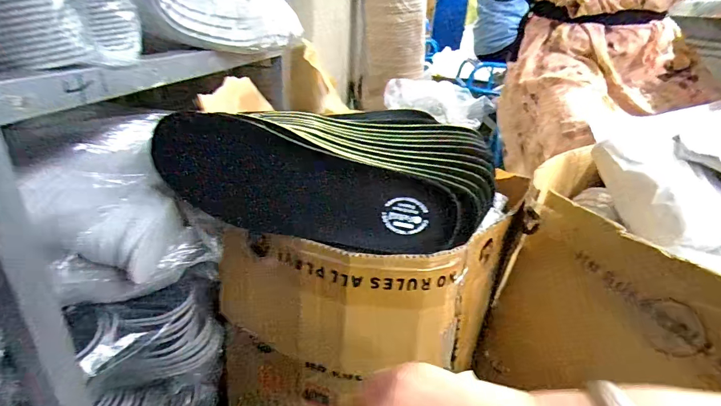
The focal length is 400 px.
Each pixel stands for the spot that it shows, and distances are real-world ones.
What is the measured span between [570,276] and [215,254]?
38.7 centimetres

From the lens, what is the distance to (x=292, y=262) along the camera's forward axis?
403 mm

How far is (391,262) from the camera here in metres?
0.370

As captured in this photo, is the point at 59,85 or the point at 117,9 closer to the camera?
the point at 59,85

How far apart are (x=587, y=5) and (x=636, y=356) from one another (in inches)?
30.07

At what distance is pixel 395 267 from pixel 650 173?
36.5cm

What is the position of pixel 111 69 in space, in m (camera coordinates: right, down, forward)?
(-0.196, -0.105, 0.316)

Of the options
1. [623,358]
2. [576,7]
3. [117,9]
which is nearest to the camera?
[117,9]

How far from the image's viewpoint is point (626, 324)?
386 mm

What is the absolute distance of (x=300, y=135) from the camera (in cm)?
37.5

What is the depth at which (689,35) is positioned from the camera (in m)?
1.154

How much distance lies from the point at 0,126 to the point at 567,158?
64.0 centimetres

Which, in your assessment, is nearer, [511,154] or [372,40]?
[511,154]

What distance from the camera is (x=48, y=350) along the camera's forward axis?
29.7 centimetres

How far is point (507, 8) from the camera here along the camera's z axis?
166.7 centimetres

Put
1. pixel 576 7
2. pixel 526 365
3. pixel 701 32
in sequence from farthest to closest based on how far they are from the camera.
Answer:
1. pixel 701 32
2. pixel 576 7
3. pixel 526 365

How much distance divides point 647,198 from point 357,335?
39.3cm

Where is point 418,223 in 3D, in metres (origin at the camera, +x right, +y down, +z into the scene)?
(0.054, 0.020, 0.377)

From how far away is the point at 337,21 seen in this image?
1046mm

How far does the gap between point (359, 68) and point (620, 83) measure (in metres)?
0.689

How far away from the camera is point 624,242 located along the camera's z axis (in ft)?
1.230

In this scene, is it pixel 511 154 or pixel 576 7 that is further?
pixel 511 154

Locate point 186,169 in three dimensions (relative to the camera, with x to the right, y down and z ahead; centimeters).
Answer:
(-17.2, -3.3, 39.8)
